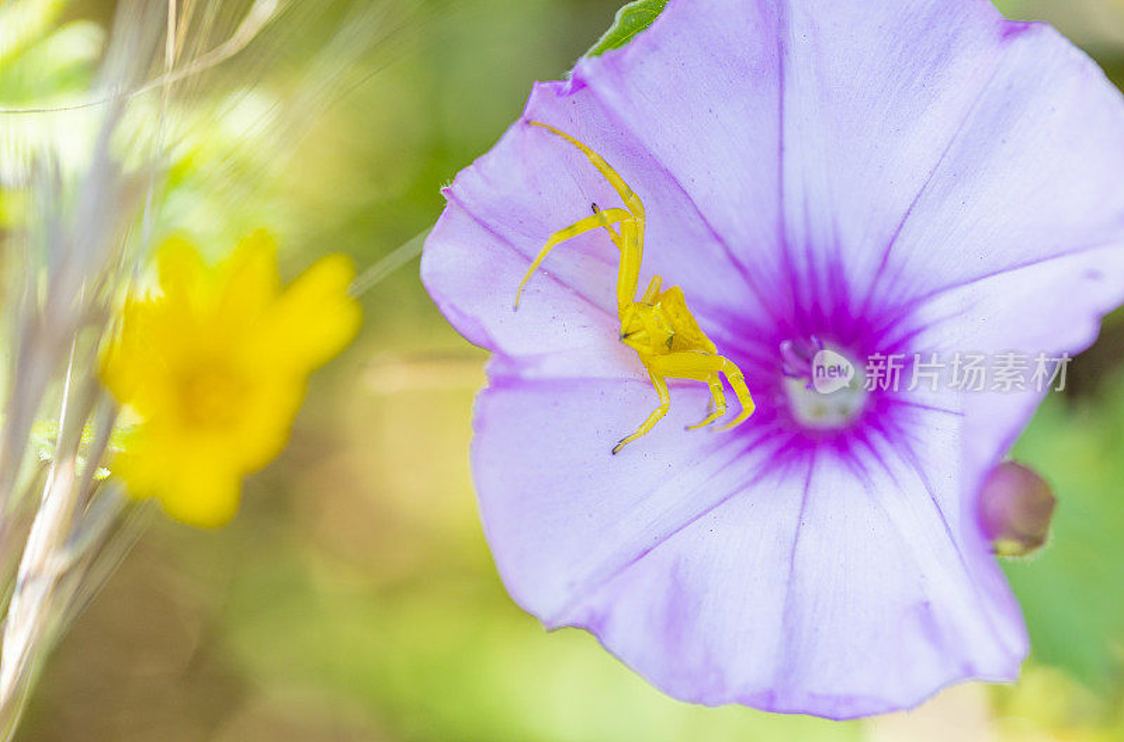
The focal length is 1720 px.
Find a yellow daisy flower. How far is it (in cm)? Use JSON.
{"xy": [219, 370], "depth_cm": 13.1}
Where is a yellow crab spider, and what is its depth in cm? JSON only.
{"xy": [654, 309], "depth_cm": 9.0}
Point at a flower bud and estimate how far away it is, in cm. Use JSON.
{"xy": [1016, 509], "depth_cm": 9.5}
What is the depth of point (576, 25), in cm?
15.7
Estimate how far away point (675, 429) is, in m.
0.096
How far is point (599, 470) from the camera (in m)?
0.094
